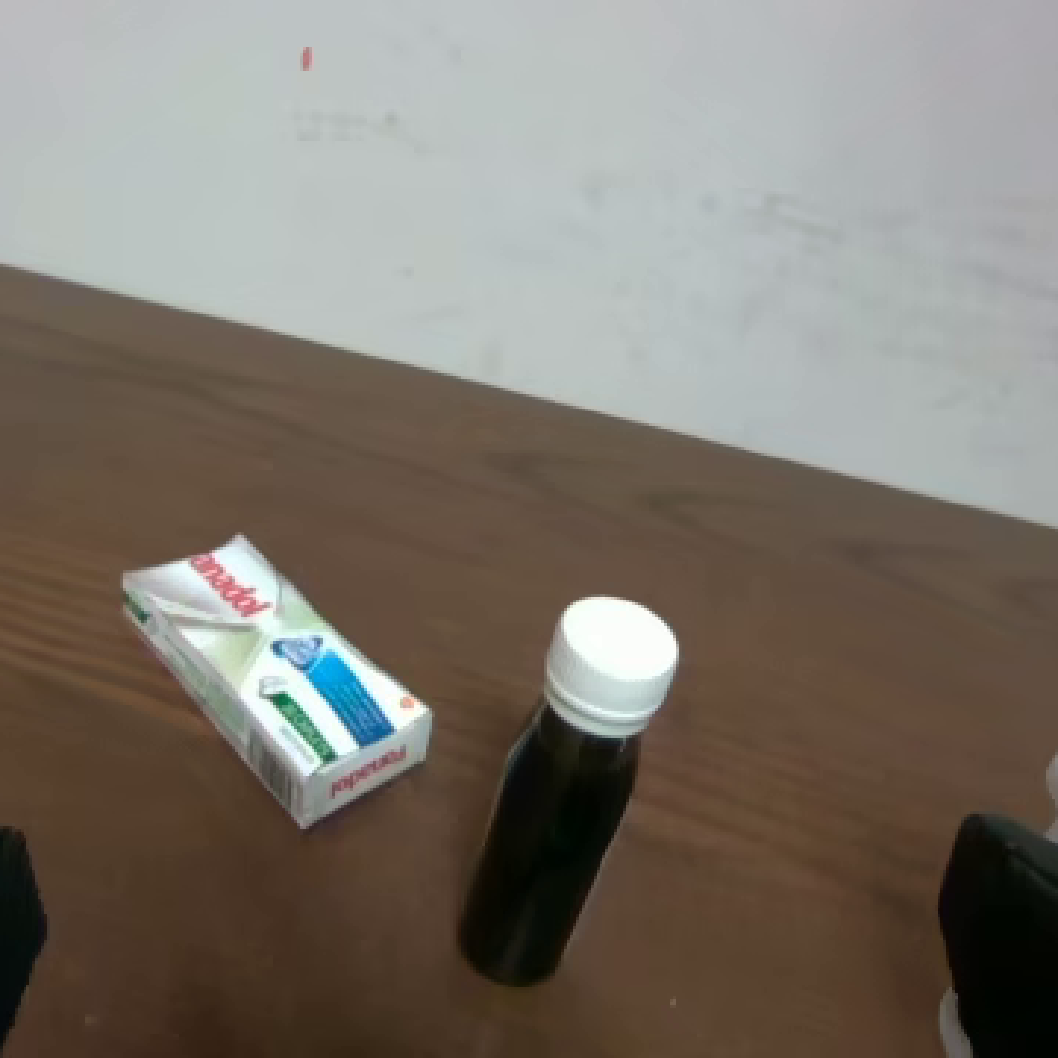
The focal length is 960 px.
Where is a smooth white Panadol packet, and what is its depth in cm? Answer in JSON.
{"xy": [321, 721], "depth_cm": 29.5}
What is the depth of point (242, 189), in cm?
57.8
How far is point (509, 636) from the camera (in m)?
0.402
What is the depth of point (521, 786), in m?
0.239
